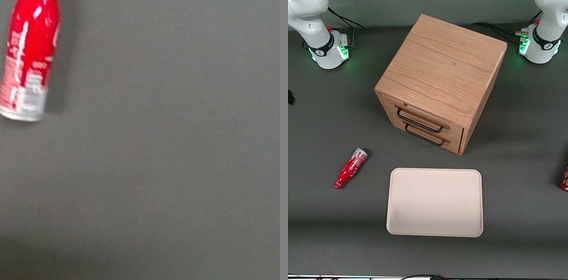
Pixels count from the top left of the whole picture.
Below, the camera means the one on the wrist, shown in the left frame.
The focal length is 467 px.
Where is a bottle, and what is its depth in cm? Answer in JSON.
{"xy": [31, 33], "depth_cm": 48.7}
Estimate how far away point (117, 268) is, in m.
0.608
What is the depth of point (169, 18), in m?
0.522
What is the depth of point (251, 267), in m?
0.609
